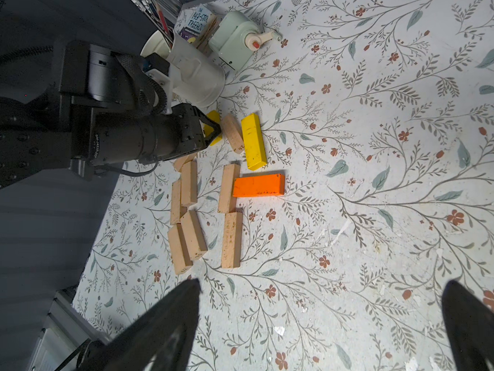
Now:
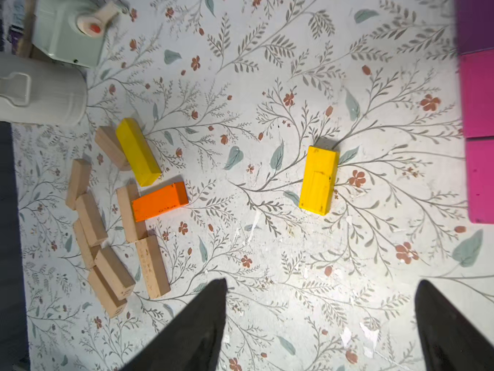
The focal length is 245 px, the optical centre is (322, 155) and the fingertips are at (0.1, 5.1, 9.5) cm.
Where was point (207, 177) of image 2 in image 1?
[307, 178]
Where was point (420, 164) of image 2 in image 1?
out of view
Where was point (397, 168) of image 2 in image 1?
out of view
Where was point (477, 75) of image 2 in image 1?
out of view
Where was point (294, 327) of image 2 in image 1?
[357, 340]
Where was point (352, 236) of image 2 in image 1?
[439, 268]
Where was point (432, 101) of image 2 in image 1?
out of view
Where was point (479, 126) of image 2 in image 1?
out of view
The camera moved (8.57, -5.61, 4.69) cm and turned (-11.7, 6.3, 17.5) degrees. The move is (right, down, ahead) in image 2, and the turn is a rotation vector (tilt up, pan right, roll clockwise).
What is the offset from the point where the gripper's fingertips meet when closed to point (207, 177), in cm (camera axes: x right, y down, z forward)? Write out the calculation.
Match in image 1: (307, 178)
Lens distortion: small
Without the rotation = (307, 178) rotated by (11.7, -6.3, -17.5) degrees = (280, 136)
Disparity in x = 280 - 207 = 73 px
Pixels from centre = 280 - 322 = -42 px
Depth = (focal length * move right - pixels from centre * move ahead) / disparity = (245 * 8.57 - (-42) * 4.69) / 73 = (2099.65 - (-196.98)) / 73 = 2296.63 / 73 = 31.5 cm
Right of the camera = (x - centre x) * depth / focal length = (207 - 322) * 31.5 / 245 = -14.8 cm
Down from the camera = (y - centre y) * depth / focal length = (177 - 155) * 31.5 / 245 = 2.8 cm
From the fingertips = (right, down, depth) - fingertips = (-14.8, 2.8, 31.5) - (0.1, 5.1, 9.5) = (-14.9, -2.3, 22.0) cm
Between the fingers? no
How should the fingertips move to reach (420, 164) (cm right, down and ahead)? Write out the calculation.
Match in image 1: out of view, so can't triangulate
Depth by eye: about 21.8 cm
Right of the camera = (x - centre x) * depth / focal length = (420 - 322) * 21.8 / 245 = 8.7 cm
Down from the camera = (y - centre y) * depth / focal length = (164 - 155) * 21.8 / 245 = 0.8 cm
From the fingertips = (right, down, depth) - fingertips = (8.7, 0.8, 21.8) - (0.1, 5.1, 9.5) = (8.6, -4.3, 12.3) cm
Between the fingers? no
